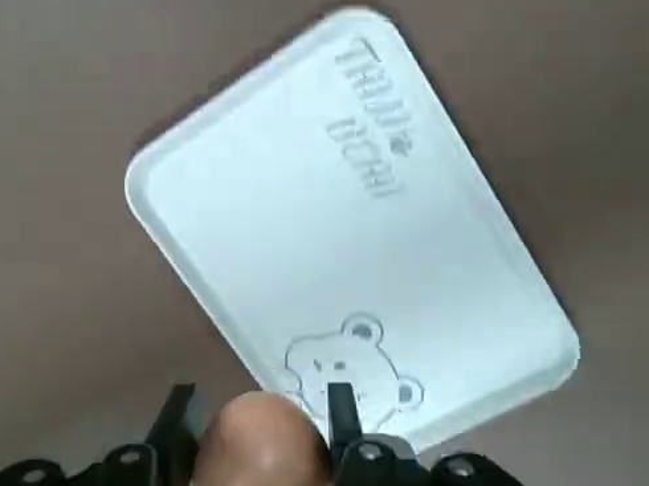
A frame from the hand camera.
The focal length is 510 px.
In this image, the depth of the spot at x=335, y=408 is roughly 133 mm.
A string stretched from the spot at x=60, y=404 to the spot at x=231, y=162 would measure 262 mm.
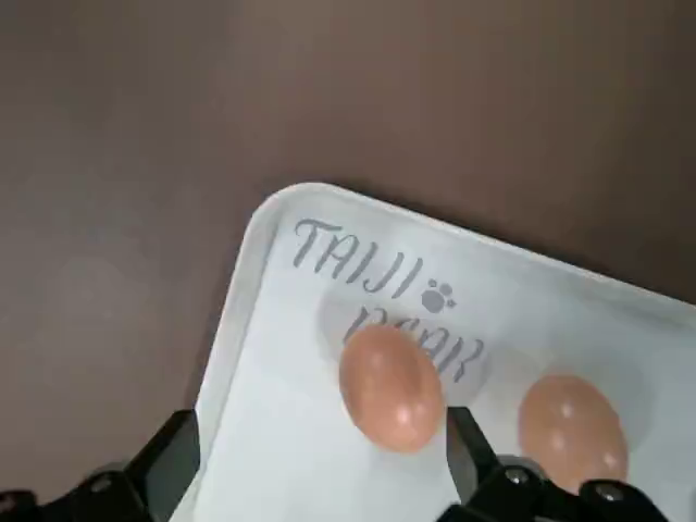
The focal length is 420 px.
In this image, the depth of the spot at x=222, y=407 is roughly 219 mm.
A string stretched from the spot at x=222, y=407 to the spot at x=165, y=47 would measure 184 mm.
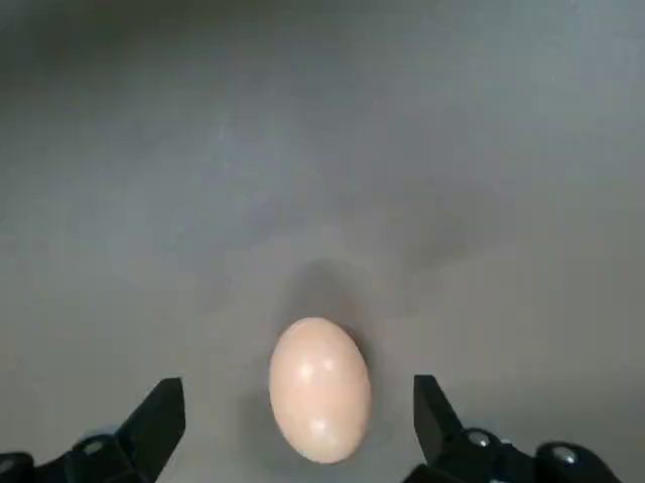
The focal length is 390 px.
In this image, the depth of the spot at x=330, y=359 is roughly 149 mm.
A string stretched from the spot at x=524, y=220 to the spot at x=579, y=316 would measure 52 mm.
